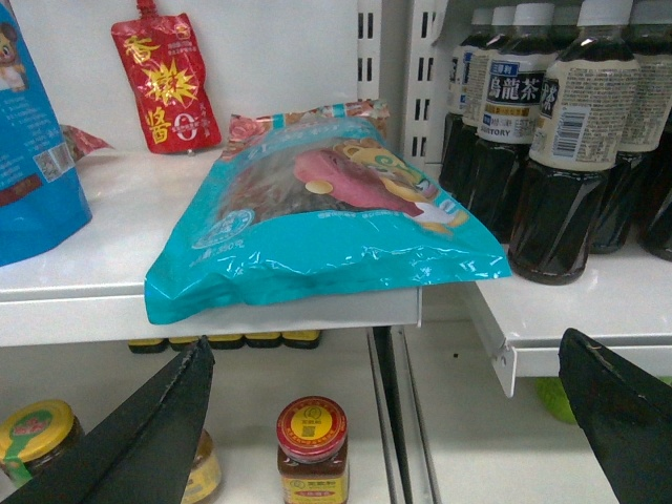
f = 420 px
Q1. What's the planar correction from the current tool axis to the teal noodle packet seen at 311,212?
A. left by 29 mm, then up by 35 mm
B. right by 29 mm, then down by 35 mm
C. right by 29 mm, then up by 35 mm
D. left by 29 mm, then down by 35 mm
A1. D.

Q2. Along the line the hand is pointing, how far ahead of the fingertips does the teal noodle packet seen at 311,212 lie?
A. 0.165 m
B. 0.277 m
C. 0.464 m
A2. A.

